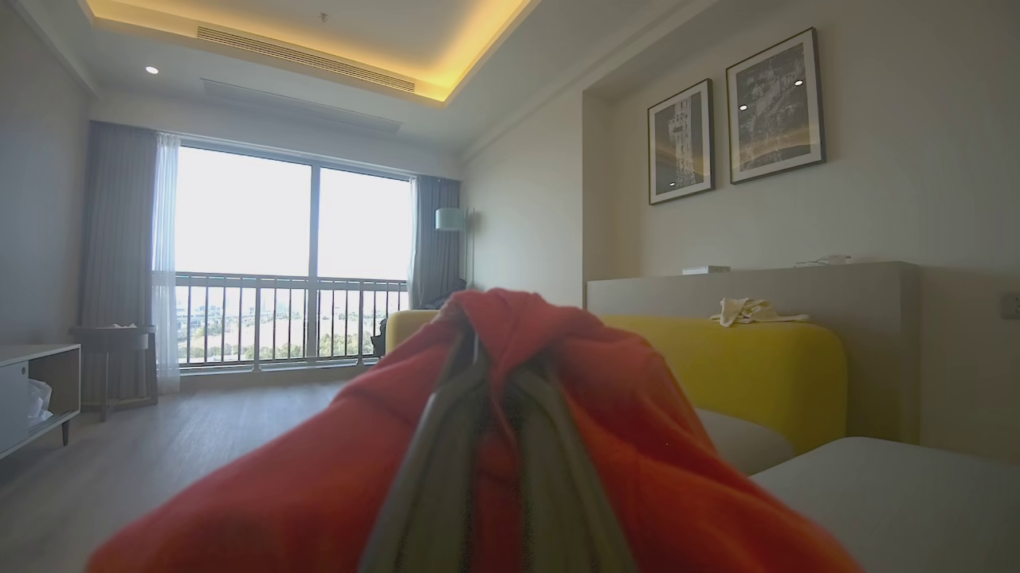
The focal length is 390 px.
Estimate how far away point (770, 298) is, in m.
1.495
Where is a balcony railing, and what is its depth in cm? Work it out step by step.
Location: (253, 317)
Endpoints: (290, 363), (292, 276)
Apparent size = sqrt((292 - 290)**2 + (363 - 276)**2) = 87 px
Actual size ~ 75.4 cm
Distance from the camera = focal length * actual size / apparent size = 390 * 75.4 / 87 = 338.0 cm
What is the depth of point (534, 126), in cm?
302.1
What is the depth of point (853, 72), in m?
1.510
